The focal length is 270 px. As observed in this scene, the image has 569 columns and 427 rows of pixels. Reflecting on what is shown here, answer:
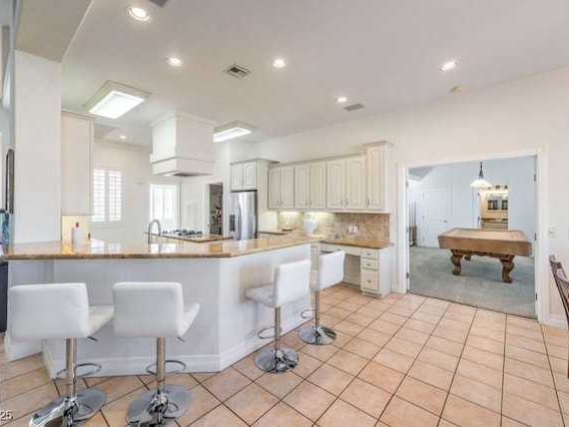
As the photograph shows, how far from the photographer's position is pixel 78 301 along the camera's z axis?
1.60 m

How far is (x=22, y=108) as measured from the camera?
2.36 meters

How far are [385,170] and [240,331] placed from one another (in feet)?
10.9

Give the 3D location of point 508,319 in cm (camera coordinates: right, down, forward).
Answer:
(289, 137, 356)

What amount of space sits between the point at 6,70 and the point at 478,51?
5008mm

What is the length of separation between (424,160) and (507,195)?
6695mm

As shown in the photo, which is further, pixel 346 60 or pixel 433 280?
pixel 433 280

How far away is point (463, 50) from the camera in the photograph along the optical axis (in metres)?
2.84

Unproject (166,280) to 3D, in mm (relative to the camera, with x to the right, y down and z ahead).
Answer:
(-1002, 567, 2259)

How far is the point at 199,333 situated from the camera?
236cm

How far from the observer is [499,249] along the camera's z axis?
4855 mm

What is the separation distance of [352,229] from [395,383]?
3.16m

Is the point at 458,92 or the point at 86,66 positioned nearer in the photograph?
the point at 86,66

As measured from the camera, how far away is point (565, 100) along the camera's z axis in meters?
3.30

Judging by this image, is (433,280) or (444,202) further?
(444,202)

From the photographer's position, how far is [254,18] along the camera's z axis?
2282 millimetres

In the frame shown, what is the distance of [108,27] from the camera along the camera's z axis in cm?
232

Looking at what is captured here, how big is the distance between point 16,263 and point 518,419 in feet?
13.8

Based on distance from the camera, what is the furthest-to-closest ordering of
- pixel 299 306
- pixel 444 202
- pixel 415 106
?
pixel 444 202 → pixel 415 106 → pixel 299 306

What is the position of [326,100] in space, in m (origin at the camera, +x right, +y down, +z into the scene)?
(0.63, -1.72, 4.12)

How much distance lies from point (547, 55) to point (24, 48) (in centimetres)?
519

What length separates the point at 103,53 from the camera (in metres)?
2.71

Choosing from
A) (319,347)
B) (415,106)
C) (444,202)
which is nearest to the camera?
(319,347)
